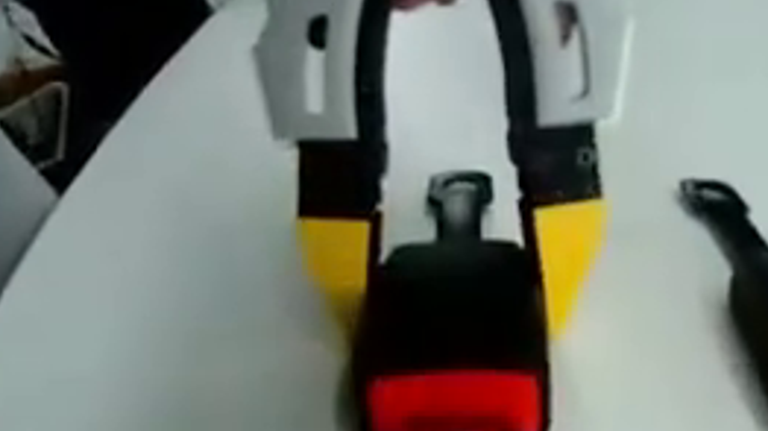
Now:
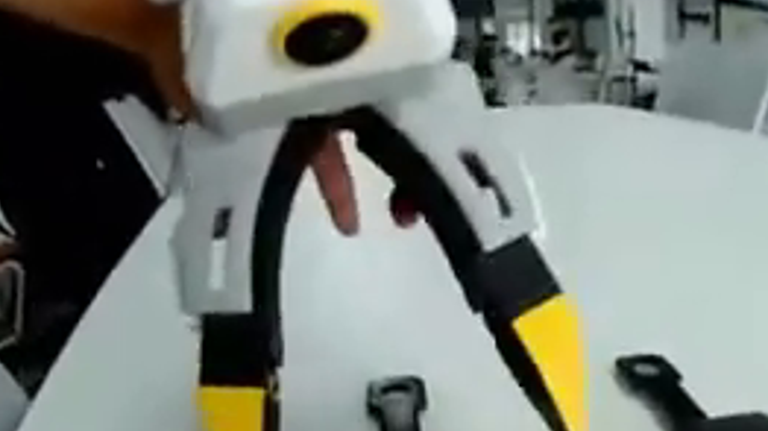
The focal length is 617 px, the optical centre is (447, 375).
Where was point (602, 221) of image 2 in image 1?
[676, 55]
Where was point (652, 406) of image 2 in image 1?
[715, 231]
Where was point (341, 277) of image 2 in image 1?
[398, 82]
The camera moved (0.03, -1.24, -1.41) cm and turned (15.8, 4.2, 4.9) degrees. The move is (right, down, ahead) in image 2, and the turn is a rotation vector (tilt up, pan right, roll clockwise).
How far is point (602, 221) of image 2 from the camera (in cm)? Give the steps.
In image 1: (676, 55)
Lens distortion: too large to triangulate
Estimated depth ~ 53.9 cm
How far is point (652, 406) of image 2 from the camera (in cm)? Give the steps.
In image 1: (715, 231)
Lens distortion: too large to triangulate
Estimated depth ~ 26.9 cm
